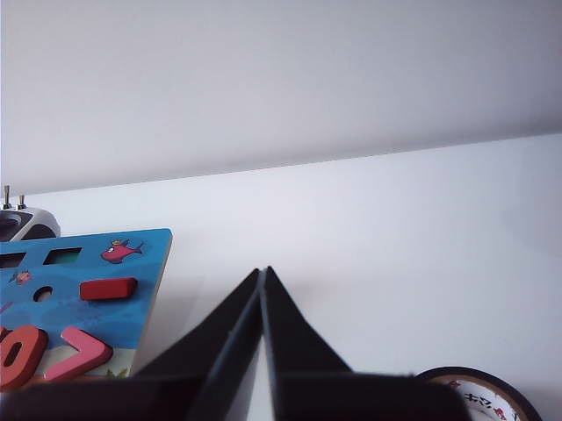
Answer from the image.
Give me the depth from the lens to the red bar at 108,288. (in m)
0.245 m
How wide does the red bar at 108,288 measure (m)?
0.013 m
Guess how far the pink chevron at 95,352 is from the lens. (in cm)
21.5 cm
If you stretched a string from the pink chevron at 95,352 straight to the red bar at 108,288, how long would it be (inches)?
1.7 in
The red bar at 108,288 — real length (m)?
0.034 m
